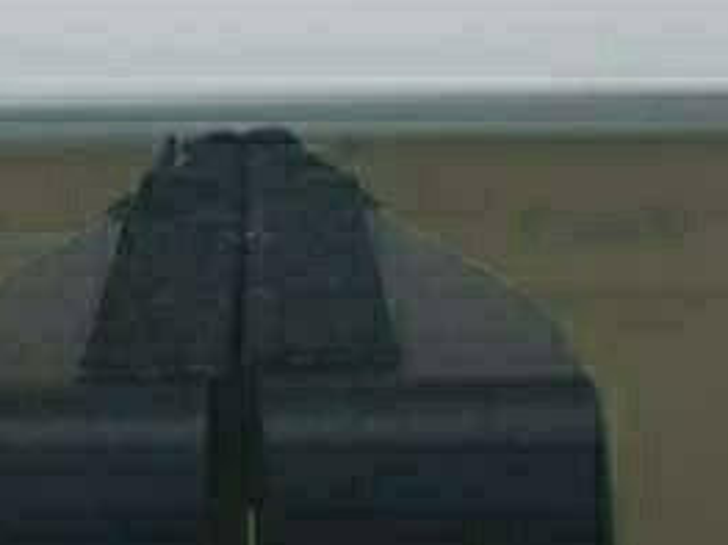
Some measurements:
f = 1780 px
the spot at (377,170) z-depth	1156mm
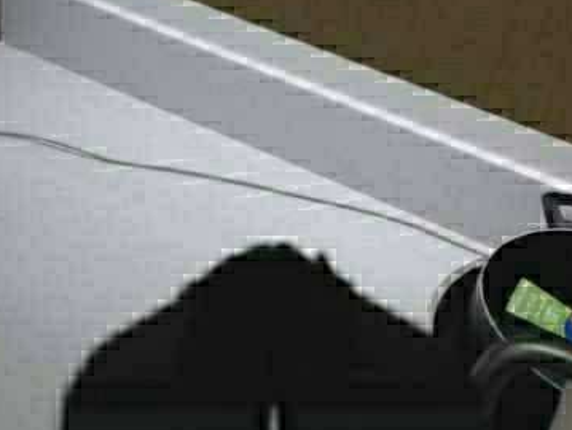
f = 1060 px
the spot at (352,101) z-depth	999mm
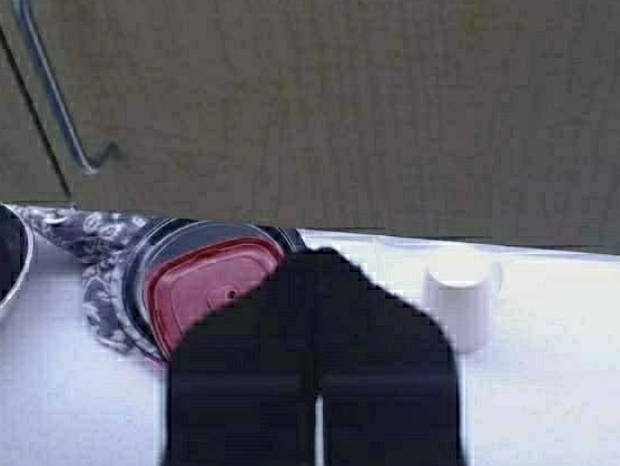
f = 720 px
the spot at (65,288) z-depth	745mm
